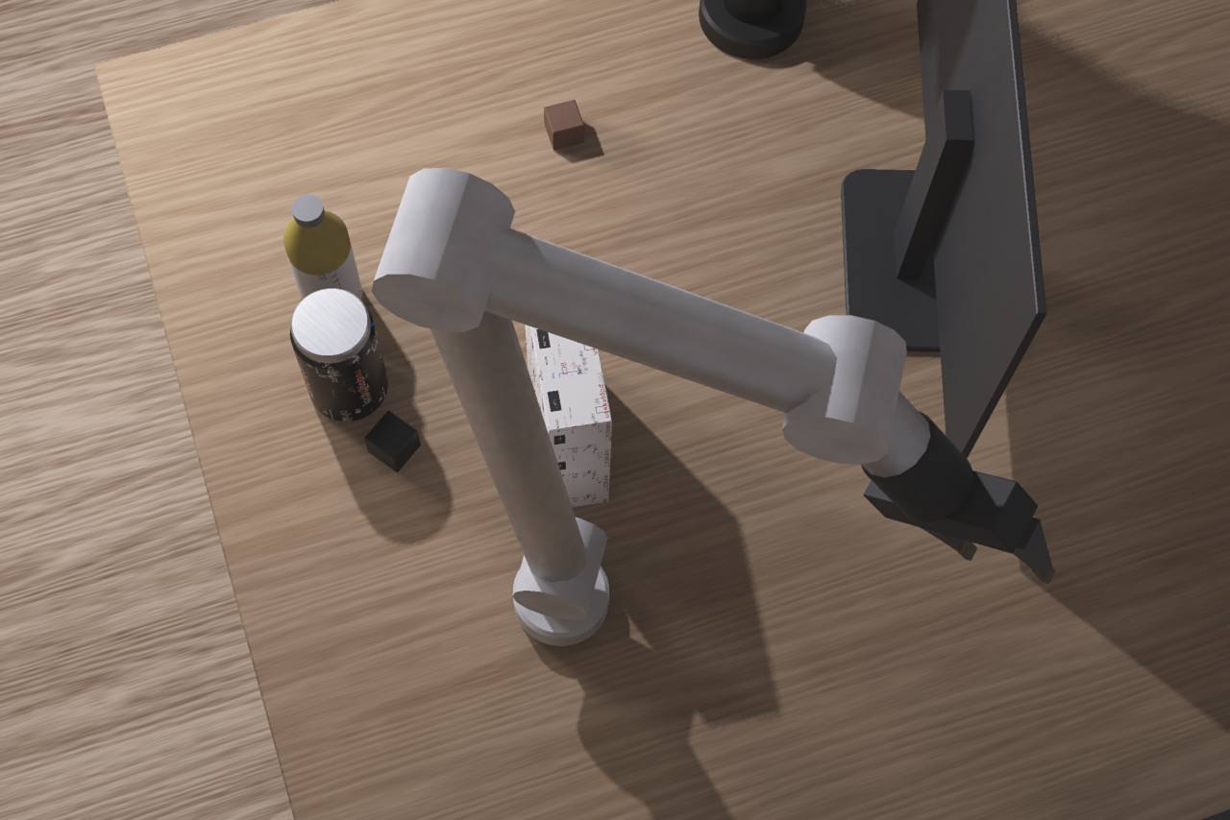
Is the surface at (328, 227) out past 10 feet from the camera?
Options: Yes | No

No

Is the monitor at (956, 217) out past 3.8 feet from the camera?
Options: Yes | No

Yes

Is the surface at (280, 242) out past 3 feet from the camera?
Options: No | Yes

Yes

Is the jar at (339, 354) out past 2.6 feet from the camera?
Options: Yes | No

Yes

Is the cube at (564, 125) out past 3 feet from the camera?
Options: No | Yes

Yes

